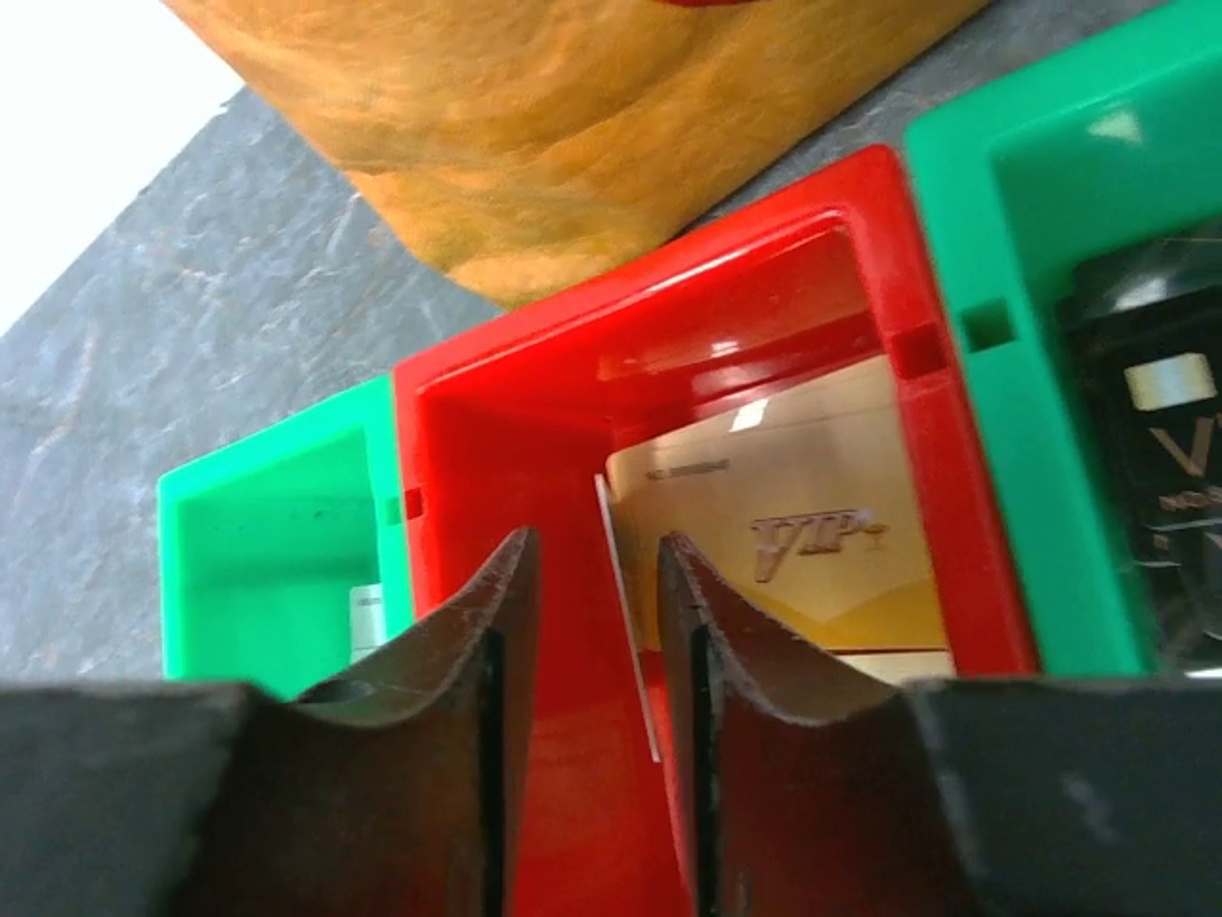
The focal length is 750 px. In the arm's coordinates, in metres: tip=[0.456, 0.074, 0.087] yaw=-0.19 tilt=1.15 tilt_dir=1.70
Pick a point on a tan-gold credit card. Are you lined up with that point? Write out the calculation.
Tan-gold credit card: at (791, 486)
Spot straight below the gripper: (718, 556)
Gap right in the image: about 0.021 m
Gap up in the image: about 0.016 m
Image right, in the arm's axes = (cos(yaw), sin(yaw)) = (cos(-0.19), sin(-0.19)) = (0.982, -0.189)
Image up, in the arm's axes = (-sin(yaw), cos(yaw)) = (0.189, 0.982)
Move = gap right * image right + gap up * image up = 0.021 * (0.982, -0.189) + 0.016 * (0.189, 0.982) = (0.024, 0.012) m
Goal = tip + move = (0.456, 0.074) + (0.024, 0.012) = (0.480, 0.086) m
Length of the move = sqrt(0.024^2 + 0.012^2) = 0.027 m
Lined up (within 0.02 m)? 0.027 >= 0.02, so no
